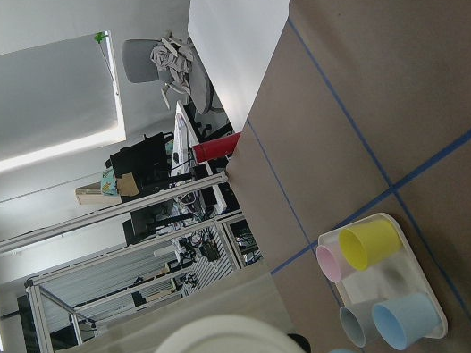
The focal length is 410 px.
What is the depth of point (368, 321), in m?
0.752
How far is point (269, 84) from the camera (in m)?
1.020
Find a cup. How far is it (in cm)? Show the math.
Location: (404, 319)
Edge pixels: (379, 332), (432, 305)
Apparent span = √((432 - 379)² + (332 - 305)²) = 59 px
Real span ≈ 9.8 cm
Distance from the camera = focal length × real span / apparent span = 410 × 9.8 / 59 = 68.1 cm
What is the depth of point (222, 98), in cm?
164.4
